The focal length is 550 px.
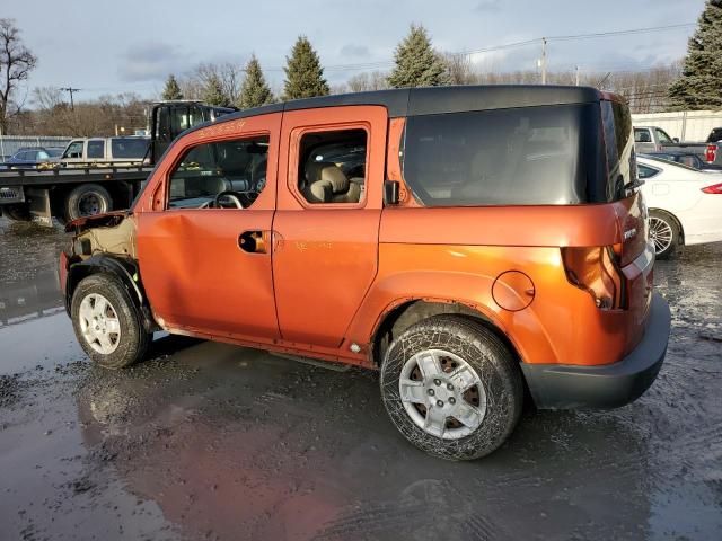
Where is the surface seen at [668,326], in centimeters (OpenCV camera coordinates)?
(178, 32, 321)

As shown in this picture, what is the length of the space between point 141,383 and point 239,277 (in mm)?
1303

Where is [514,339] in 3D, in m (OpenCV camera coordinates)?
(0.75, 0.34, 2.70)

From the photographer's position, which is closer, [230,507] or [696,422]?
[230,507]

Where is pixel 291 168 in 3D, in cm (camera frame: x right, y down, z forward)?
(-43, -63, 342)

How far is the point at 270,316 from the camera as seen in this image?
3537 millimetres

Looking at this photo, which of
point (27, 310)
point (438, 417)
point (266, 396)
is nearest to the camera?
point (438, 417)

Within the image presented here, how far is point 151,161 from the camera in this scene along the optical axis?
47.9 feet

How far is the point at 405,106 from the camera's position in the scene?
303 centimetres

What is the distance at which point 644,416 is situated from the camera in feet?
11.1

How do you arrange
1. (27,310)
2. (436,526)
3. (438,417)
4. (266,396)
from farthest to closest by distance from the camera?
1. (27,310)
2. (266,396)
3. (438,417)
4. (436,526)

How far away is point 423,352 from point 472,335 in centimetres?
28

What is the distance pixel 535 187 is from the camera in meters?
2.66

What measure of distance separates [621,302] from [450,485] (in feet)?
4.01

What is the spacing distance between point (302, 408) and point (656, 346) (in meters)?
2.14

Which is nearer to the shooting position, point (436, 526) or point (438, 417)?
point (436, 526)

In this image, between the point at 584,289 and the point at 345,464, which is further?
the point at 345,464

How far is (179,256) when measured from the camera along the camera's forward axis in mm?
3887

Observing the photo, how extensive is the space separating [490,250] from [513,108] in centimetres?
72

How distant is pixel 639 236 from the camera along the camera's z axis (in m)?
2.96

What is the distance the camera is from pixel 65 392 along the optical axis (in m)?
4.04

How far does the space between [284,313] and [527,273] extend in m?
1.54

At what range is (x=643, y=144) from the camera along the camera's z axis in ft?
50.2
